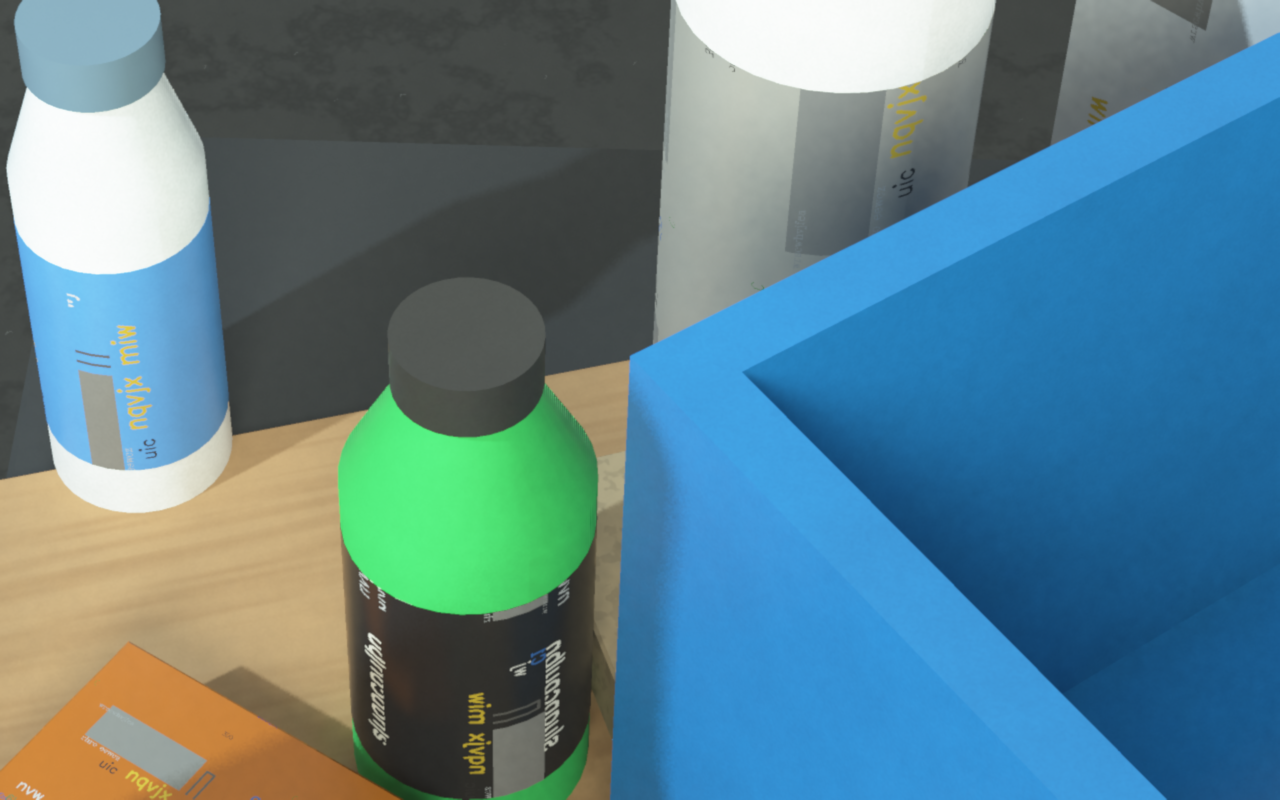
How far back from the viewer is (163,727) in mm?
643

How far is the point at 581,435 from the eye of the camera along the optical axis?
1.999ft

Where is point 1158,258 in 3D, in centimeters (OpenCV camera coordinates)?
(9.9, -2.7, 58.6)

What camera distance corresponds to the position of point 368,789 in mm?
634

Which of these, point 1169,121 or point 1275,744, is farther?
point 1275,744

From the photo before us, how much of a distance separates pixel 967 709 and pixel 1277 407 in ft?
0.687

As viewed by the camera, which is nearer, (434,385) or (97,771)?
(434,385)

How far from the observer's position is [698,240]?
0.680 meters

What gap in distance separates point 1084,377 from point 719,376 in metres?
0.107

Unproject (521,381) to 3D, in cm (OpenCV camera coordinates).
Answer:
(-2.2, -0.3, 57.5)

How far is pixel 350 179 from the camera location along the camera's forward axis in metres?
0.801

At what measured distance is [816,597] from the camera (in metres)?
0.503

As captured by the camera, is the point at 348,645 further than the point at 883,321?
Yes

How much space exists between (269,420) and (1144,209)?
256 millimetres

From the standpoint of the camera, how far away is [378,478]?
59.3 cm

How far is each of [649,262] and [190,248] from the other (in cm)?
15.4

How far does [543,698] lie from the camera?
24.82 inches
